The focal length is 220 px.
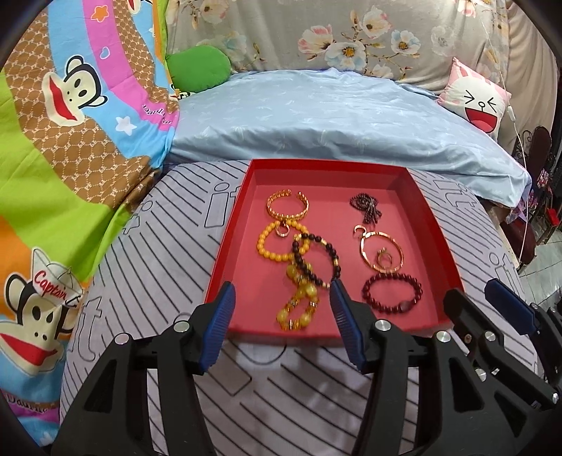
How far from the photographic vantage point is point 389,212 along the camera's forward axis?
11.41 inches

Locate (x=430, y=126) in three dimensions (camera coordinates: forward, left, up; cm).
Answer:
(48.7, -45.3, 30.9)

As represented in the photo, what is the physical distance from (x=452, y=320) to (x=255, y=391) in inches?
6.61

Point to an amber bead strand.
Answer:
(299, 305)

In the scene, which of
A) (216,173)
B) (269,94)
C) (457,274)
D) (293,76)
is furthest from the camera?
(293,76)

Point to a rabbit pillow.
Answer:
[474,98]

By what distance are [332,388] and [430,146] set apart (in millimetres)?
531

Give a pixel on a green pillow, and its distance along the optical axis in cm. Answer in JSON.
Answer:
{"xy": [200, 67], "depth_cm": 75.9}

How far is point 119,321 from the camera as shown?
0.190 m

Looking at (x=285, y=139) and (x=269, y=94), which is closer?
(x=285, y=139)

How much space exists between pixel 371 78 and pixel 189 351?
1248 mm

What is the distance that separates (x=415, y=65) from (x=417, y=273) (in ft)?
4.000

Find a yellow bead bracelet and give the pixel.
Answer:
(270, 246)

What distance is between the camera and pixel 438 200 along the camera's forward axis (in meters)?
0.305

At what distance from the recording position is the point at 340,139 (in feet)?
1.377

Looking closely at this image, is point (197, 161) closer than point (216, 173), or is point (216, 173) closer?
point (216, 173)

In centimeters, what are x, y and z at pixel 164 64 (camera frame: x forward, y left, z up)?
(65.0, 52.0, 72.9)

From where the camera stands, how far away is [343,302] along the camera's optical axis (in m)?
0.096

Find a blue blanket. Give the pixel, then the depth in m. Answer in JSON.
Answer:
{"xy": [334, 116], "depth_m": 0.475}

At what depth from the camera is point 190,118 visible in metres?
0.516

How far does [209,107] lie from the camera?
57.5 cm

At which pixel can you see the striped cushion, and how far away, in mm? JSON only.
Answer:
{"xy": [158, 246], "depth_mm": 269}

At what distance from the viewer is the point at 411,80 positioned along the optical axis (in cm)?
82.9
